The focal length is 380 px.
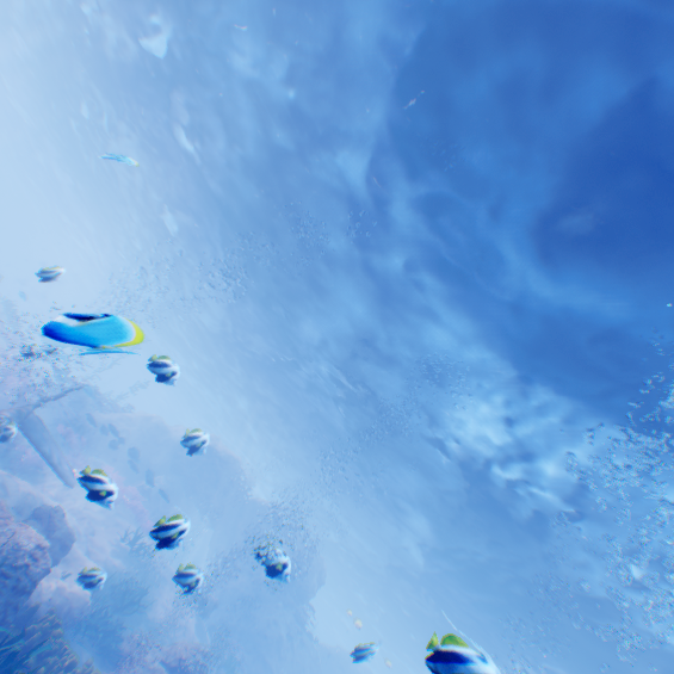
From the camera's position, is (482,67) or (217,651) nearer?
(482,67)

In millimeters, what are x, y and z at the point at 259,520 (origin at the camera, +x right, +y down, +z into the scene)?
(-5600, 13279, 26875)

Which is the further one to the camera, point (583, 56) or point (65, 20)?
point (65, 20)

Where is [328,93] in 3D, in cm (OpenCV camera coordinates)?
(-25, -693, 1123)

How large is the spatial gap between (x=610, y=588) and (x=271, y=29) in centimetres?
2086

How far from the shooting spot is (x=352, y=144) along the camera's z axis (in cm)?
1150

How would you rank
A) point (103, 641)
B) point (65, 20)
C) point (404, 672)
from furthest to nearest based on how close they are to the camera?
point (404, 672), point (65, 20), point (103, 641)

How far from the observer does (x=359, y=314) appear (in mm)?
15205

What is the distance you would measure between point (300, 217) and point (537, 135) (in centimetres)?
883

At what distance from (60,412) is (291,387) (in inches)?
504

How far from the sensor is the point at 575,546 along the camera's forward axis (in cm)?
1292

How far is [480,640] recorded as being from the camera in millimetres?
22328

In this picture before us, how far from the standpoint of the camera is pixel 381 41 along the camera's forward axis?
31.0 ft

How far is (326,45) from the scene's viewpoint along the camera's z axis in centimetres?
1055

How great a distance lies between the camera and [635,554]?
1129 centimetres

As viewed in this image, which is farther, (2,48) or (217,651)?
(2,48)

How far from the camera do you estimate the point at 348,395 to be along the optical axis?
1905 centimetres

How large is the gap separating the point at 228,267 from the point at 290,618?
22752 millimetres

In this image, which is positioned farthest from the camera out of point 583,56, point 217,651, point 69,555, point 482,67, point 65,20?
point 65,20

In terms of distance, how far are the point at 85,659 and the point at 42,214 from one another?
7166 cm

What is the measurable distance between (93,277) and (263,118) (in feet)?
180

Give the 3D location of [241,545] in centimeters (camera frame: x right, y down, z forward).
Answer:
(-669, 1464, 2600)

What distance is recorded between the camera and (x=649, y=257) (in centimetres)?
767
